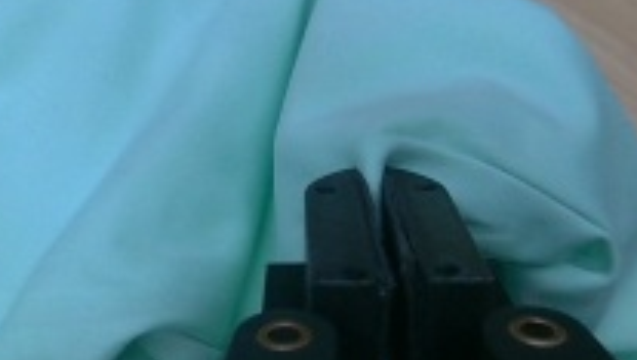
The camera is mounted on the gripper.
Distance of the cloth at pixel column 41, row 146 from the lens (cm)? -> Close to 14.6 cm.
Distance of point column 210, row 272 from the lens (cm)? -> Close to 12.6 cm.
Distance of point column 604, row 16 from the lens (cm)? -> Close to 18.0 cm.
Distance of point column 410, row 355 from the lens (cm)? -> Close to 7.7 cm.
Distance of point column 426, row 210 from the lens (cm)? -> Close to 9.3 cm.
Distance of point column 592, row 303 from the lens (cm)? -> Close to 12.9 cm.
